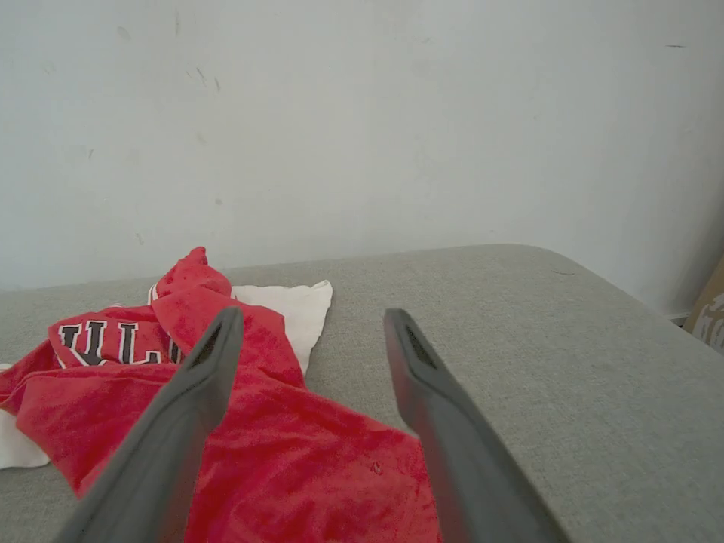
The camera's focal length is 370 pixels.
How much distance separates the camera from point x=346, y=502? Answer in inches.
6.7 inches
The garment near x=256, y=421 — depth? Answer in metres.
0.183 metres
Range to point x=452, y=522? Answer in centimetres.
6.4 centimetres
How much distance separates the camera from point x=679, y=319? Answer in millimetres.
861 millimetres
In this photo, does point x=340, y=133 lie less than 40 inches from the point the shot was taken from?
yes
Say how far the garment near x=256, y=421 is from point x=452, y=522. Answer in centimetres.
14.2 centimetres
